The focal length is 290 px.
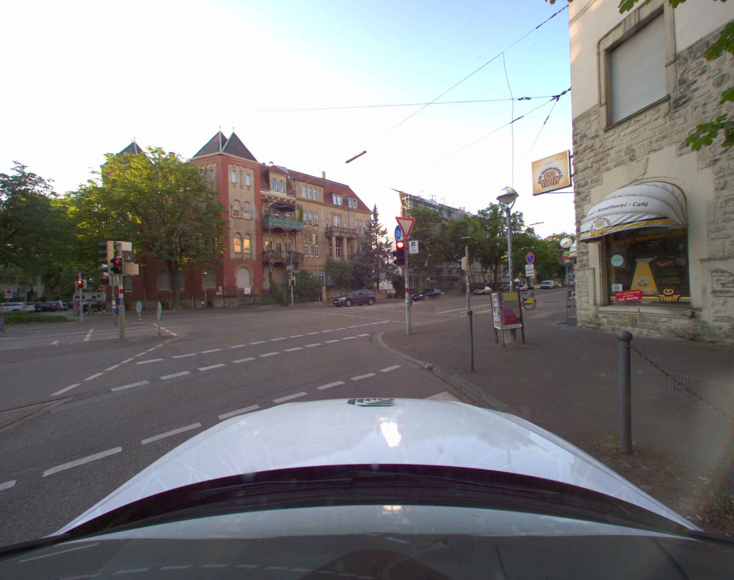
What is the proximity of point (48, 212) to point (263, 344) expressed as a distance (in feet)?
80.1

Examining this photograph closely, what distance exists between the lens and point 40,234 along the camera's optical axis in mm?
20234

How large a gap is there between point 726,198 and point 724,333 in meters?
2.47

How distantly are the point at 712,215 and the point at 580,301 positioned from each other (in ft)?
10.6

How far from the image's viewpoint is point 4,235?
18.5 meters

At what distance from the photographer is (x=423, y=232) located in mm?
39897

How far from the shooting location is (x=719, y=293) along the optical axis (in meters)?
5.46

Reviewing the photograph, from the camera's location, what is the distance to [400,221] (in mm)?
9529

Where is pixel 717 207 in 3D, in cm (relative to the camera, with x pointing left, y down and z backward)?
(-659, -155, -544)

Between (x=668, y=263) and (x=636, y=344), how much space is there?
2.80m

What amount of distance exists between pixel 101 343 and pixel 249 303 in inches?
870

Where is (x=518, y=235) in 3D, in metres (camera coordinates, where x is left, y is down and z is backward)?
(-26.70, -9.59, -51.00)

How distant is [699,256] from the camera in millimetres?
5771

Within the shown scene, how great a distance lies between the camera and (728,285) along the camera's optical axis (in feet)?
17.5

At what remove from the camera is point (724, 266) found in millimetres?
5371

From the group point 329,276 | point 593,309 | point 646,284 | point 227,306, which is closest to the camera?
point 646,284

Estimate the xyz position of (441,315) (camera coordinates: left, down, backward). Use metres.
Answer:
(-4.20, 1.41, -16.38)

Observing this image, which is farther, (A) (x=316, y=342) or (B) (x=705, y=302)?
(A) (x=316, y=342)

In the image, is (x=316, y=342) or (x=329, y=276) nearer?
(x=316, y=342)

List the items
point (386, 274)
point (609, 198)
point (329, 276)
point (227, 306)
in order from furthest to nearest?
1. point (329, 276)
2. point (386, 274)
3. point (227, 306)
4. point (609, 198)

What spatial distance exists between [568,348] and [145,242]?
29494 millimetres

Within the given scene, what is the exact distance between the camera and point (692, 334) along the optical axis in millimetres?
5851
